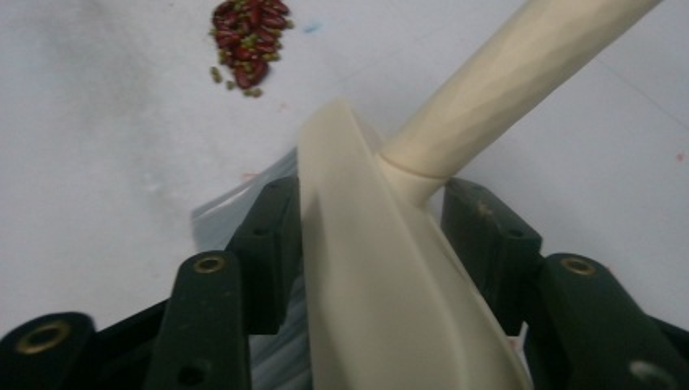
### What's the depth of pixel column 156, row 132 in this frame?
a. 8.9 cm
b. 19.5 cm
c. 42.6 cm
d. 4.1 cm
b

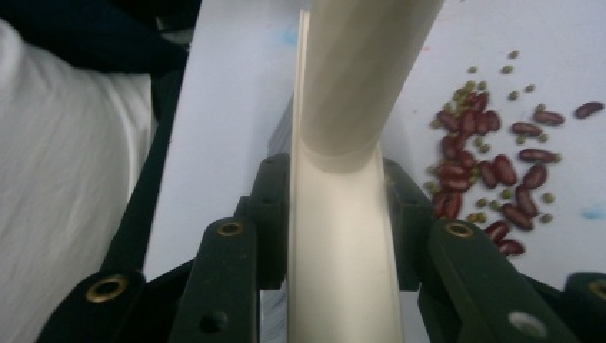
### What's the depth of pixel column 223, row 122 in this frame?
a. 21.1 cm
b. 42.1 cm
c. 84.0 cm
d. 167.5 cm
a

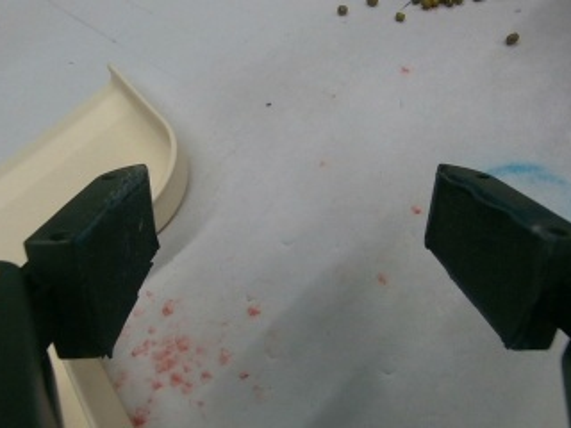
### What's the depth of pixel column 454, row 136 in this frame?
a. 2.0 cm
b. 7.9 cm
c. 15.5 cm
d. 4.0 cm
c

